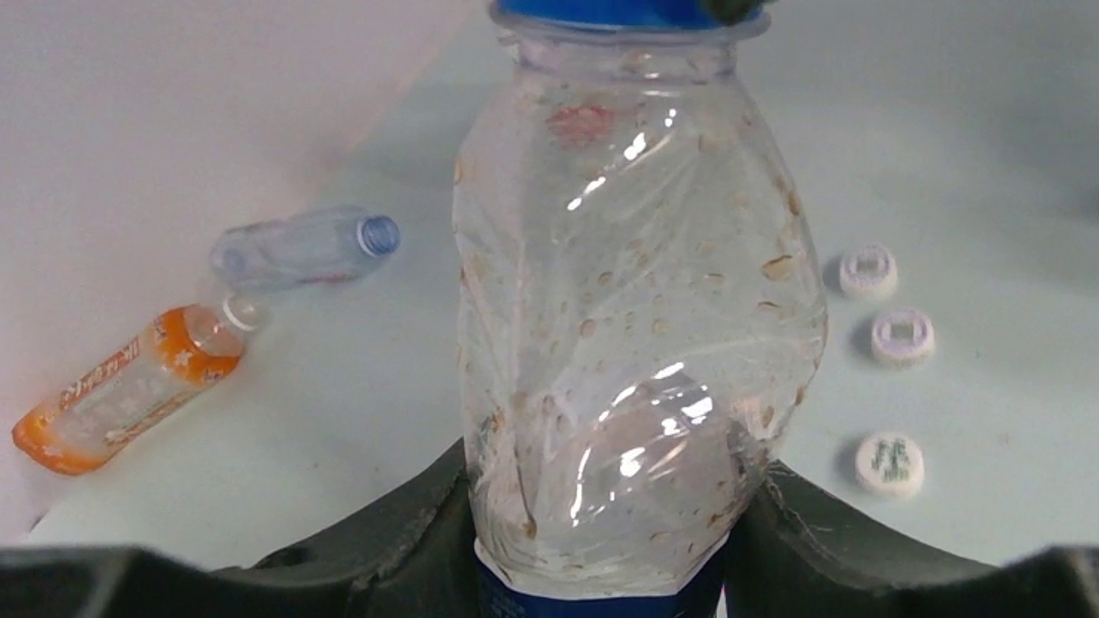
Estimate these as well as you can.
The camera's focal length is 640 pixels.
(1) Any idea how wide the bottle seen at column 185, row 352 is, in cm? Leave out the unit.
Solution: 6.1
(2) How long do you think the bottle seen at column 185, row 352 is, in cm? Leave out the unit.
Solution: 20.7
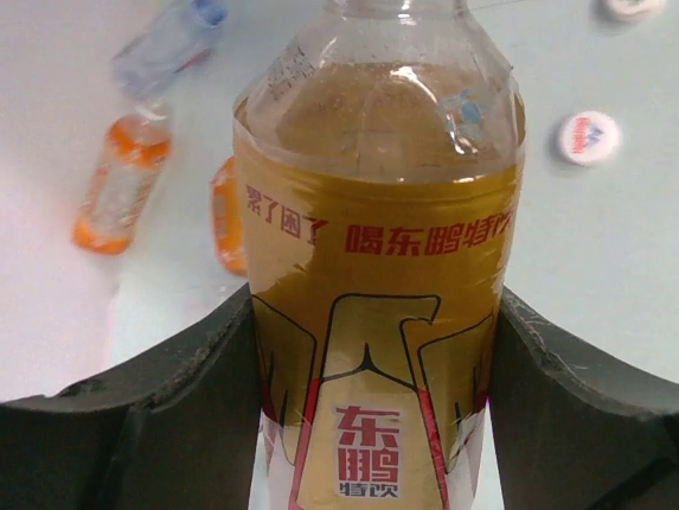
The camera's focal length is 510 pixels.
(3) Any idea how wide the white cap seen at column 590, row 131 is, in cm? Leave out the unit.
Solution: 3.4
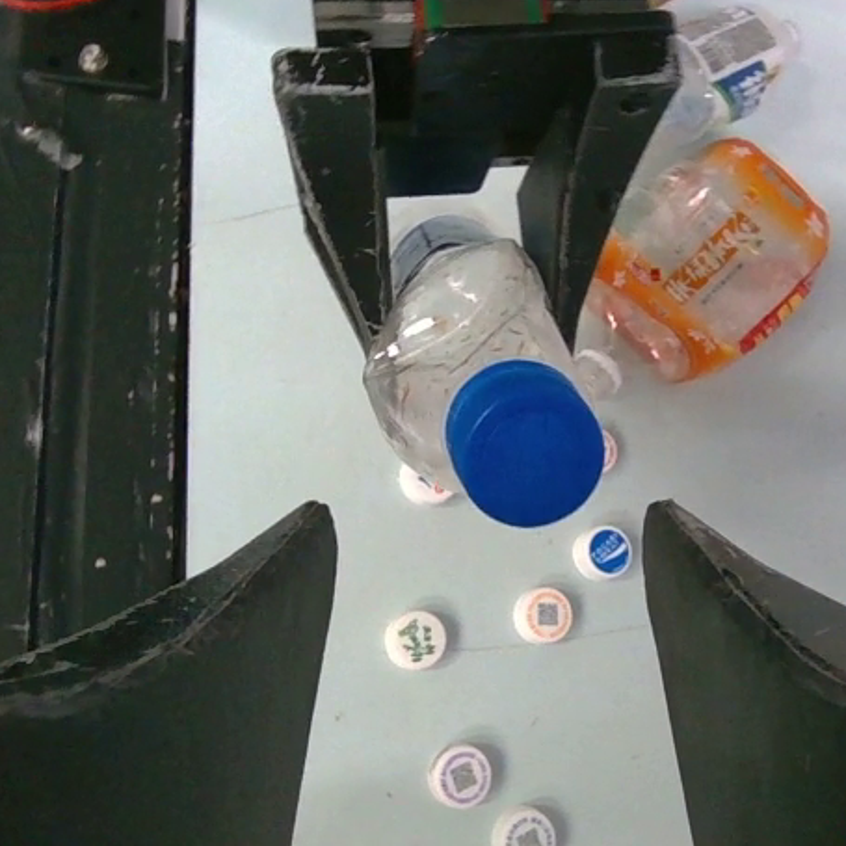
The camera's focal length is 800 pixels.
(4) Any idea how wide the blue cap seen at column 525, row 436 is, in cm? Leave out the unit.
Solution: 2.8
